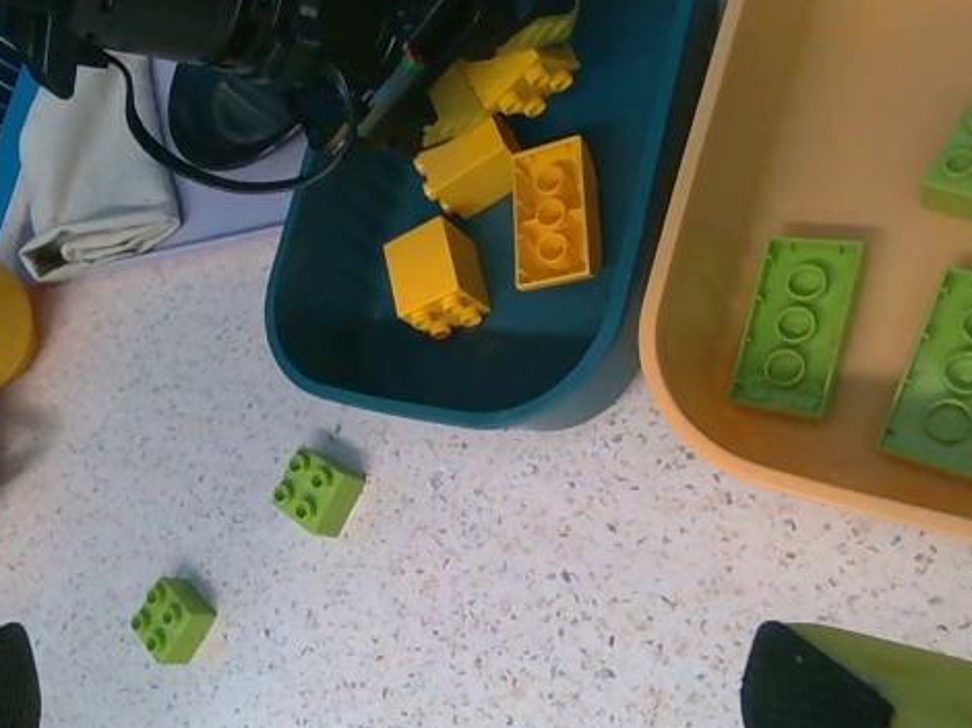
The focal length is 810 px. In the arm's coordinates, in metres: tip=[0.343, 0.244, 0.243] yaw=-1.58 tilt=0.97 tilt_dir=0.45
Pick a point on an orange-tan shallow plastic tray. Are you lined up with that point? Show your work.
Orange-tan shallow plastic tray: pixel (708, 234)
Spot straight below the gripper: (762, 672)
Offset right in the image ≈ 0.014 m, ignoring height (the point only appears left of the landing spot because of the viewpoint)
Offset up in the image ≈ 0.142 m
Image right, in the arm's axes = (cos(yaw), sin(yaw)) = (cos(-1.58), sin(-1.58)) = (-0.009, -1.000)
Image up, in the arm's axes = (-sin(yaw), cos(yaw)) = (1.000, -0.009)
Move = offset right * image right + offset up * image up = 0.014 * (-0.009, -1.000) + 0.142 * (1.000, -0.009) = (0.142, -0.015) m
Target = tip + move = (0.343, 0.244) + (0.142, -0.015) = (0.485, 0.229) m
Distance to move = sqrt(0.142^2 + (-0.015)^2) = 0.143 m
Lined up (within 0.02 m)? 0.143 >= 0.02, so no
